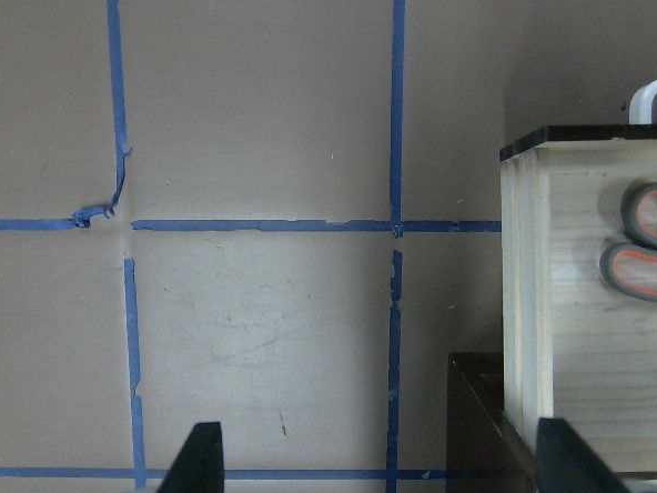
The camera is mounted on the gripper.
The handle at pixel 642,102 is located 27.5 centimetres from the end effector's fingertips.
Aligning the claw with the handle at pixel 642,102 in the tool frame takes 17.3 centimetres to the right and 12.9 centimetres up.
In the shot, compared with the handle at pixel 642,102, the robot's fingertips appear lower.
